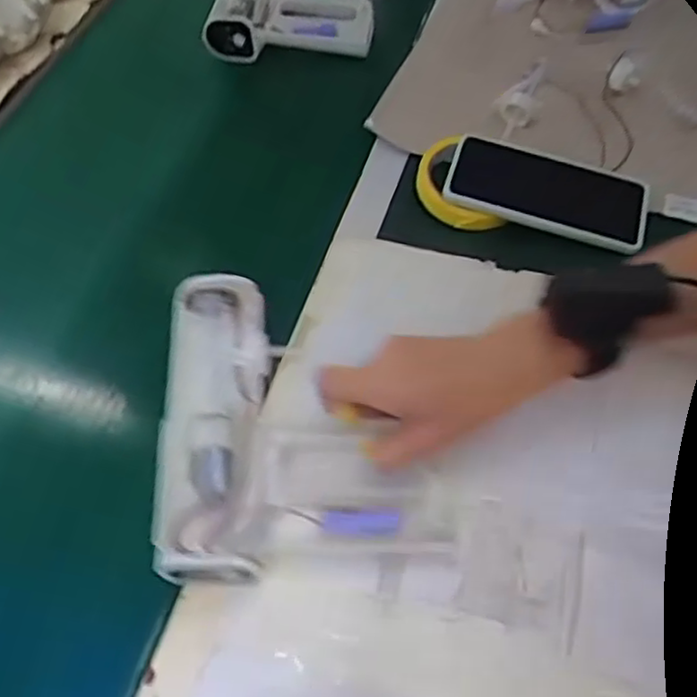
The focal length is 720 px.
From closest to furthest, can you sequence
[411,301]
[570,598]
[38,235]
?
1. [570,598]
2. [411,301]
3. [38,235]

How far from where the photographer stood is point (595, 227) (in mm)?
591

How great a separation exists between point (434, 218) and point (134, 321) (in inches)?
64.54

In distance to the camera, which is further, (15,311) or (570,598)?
(15,311)

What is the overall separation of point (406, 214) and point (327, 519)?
0.928 feet

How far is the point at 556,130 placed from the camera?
2.241 feet

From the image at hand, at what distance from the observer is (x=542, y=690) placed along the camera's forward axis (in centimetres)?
41.0

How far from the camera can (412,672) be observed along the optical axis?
42.1cm

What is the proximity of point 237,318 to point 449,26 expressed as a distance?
0.421 metres

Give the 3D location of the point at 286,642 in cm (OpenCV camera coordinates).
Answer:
(-3.8, 17.8, 43.3)

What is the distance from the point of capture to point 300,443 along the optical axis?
47.7 cm

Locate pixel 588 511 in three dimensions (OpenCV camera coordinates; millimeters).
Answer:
(153, 105, 457)

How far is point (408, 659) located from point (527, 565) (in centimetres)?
9.4

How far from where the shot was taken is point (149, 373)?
7.516 feet

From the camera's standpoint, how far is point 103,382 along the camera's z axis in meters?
2.258

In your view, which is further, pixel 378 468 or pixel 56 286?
pixel 56 286

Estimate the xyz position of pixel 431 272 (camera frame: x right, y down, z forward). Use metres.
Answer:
(0.068, -0.062, 0.589)

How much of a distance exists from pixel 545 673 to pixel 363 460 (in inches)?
6.41

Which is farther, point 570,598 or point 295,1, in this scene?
point 295,1

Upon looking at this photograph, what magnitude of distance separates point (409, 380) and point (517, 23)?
51.6cm

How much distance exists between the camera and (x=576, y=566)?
44.5 centimetres

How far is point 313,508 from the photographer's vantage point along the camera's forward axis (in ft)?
1.473

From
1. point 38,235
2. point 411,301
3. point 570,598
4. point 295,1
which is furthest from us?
point 38,235
